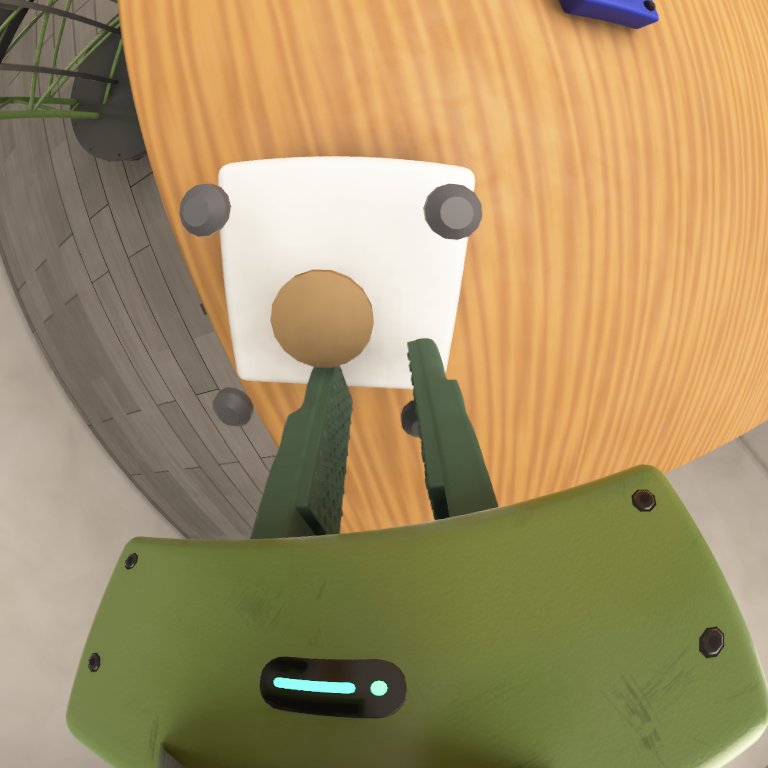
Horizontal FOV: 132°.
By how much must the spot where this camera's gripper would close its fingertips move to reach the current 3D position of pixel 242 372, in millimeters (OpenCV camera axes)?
(-77, 6, 31)

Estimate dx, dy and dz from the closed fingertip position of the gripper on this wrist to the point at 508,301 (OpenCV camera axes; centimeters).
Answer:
(10.1, -5.4, 10.2)

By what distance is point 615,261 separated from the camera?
0.735 ft

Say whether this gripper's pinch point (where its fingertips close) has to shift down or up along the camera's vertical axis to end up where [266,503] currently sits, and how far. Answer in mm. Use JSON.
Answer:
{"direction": "down", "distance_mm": 41}

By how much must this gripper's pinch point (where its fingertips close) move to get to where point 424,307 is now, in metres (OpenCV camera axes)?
(0.022, -0.025, 0.013)

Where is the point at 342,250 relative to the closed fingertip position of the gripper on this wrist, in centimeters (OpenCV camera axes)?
(-1.6, -4.8, -0.3)

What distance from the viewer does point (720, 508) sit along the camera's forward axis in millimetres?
1100

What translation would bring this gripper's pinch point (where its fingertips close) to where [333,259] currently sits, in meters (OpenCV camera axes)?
(-0.021, -0.045, -0.001)

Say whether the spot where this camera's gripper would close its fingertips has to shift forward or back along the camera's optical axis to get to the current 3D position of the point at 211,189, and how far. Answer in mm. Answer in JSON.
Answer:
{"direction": "back", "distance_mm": 63}

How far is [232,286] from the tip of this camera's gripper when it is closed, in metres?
0.08

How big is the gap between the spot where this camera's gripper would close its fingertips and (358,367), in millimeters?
33

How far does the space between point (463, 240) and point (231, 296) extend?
0.12 metres

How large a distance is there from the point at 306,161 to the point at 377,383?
0.388 feet

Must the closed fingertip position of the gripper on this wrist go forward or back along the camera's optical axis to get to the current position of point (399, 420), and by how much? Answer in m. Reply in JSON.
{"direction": "forward", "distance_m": 0.166}

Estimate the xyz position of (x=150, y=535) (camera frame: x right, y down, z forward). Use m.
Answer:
(-1.423, 0.923, 1.544)

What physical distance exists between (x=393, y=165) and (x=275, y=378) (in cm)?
12.5

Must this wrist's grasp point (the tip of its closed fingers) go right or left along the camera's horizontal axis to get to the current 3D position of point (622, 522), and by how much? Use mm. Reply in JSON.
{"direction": "right", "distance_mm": 36}

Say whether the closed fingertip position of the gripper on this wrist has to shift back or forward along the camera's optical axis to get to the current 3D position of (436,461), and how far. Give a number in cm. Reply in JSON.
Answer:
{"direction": "back", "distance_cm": 7.2}

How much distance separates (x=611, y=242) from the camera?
0.707 feet

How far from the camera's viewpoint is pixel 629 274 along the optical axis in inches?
9.02
